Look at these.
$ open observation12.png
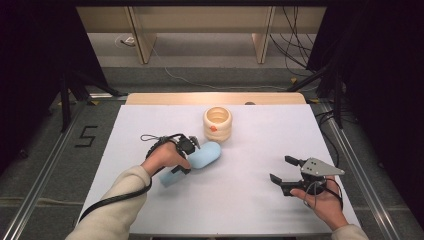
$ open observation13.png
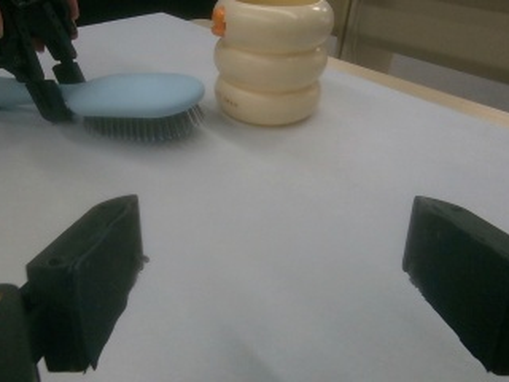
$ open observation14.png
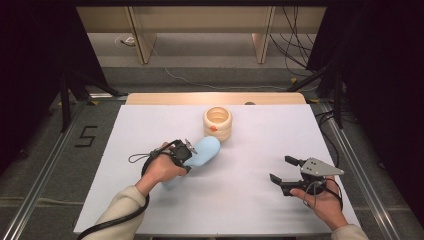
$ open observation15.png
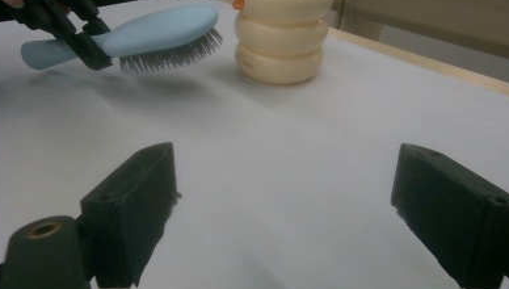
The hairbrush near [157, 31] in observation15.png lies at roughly 252mm from the camera.
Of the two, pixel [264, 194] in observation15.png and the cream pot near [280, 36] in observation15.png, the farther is the cream pot near [280, 36] in observation15.png.
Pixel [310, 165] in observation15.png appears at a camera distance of 226mm.
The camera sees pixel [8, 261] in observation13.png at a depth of 190mm.
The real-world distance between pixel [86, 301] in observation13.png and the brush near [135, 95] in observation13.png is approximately 243mm.
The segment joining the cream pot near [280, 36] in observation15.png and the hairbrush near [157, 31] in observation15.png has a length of 114mm.
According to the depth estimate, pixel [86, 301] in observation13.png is 63mm from the camera.
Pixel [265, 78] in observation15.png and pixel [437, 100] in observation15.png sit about 188mm from each other.
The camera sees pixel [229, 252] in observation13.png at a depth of 206mm.
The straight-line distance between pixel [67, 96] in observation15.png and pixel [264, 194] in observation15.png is 232mm.
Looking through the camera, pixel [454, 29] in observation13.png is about 1439mm away.
